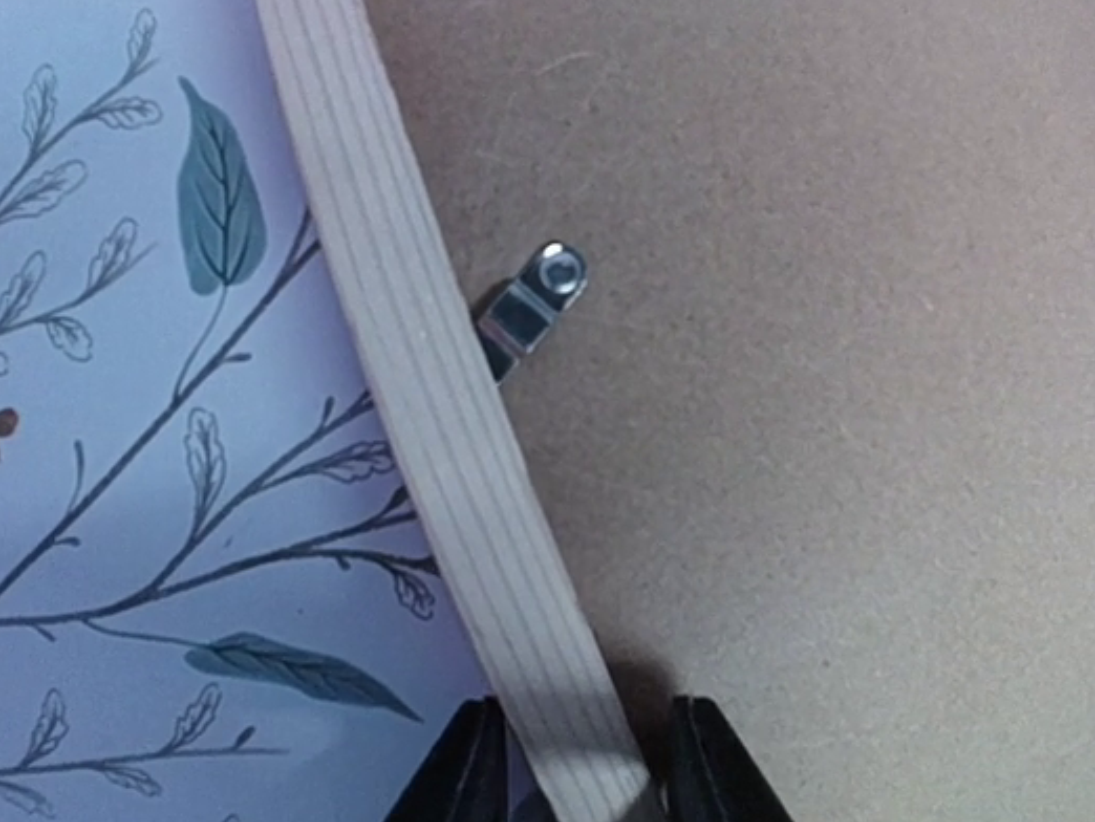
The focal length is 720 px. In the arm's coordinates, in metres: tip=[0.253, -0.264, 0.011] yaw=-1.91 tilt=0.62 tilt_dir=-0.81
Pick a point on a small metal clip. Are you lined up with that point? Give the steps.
Small metal clip: pixel (542, 292)
Spot straight below the gripper: (587, 729)
Offset right in the image ~ -0.006 m
Offset up in the image ~ 0.064 m
Image right, in the arm's axes = (cos(yaw), sin(yaw)) = (cos(-1.91), sin(-1.91)) = (-0.333, -0.943)
Image up, in the arm's axes = (-sin(yaw), cos(yaw)) = (0.943, -0.333)
Move = offset right * image right + offset up * image up = -0.006 * (-0.333, -0.943) + 0.064 * (0.943, -0.333) = (0.062, -0.016) m
Goal = tip + move = (0.253, -0.264) + (0.062, -0.016) = (0.315, -0.280) m
Distance to move = sqrt(0.062**2 + (-0.016)**2) = 0.064 m
Lined up (within 0.02 m)? 0.064 >= 0.02, so no
